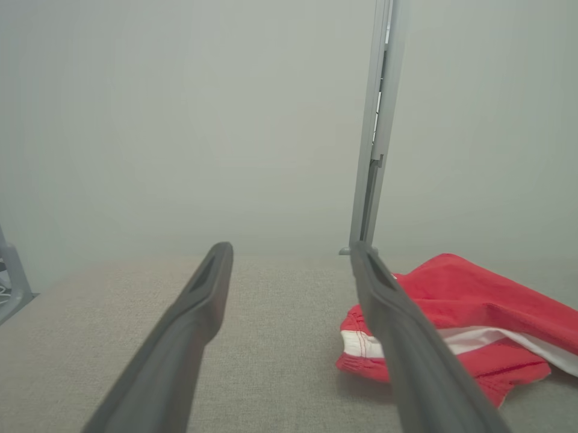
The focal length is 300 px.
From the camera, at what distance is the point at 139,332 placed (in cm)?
30.8

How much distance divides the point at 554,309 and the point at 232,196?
66.8 centimetres

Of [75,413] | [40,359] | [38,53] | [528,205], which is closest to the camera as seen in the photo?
[75,413]

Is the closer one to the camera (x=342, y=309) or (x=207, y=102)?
(x=342, y=309)

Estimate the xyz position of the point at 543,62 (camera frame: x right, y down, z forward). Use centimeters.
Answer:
(61.5, -37.3, 67.9)

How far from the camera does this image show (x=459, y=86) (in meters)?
0.703

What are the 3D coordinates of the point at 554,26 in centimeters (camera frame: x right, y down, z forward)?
(62.1, -44.8, 65.2)

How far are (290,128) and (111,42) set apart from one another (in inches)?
17.11

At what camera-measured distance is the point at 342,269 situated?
45.1 cm

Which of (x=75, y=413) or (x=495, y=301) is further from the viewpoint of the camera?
(x=495, y=301)

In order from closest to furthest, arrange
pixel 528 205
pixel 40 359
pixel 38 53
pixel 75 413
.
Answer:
pixel 75 413 < pixel 40 359 < pixel 38 53 < pixel 528 205

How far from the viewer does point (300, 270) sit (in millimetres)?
445

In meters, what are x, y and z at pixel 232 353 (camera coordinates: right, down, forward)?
(-0.054, 0.133, 0.280)

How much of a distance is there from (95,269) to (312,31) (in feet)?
2.106

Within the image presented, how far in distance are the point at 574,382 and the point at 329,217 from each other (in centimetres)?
60.0

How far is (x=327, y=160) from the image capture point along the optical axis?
75.6 cm

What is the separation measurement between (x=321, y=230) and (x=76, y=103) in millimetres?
673

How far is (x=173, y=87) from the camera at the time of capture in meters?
0.691

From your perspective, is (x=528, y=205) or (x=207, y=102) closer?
(x=207, y=102)

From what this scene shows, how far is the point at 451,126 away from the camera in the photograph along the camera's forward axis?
0.734 m

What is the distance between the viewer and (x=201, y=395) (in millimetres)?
237

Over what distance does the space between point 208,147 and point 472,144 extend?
2.209 ft

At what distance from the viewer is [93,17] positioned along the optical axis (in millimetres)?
639
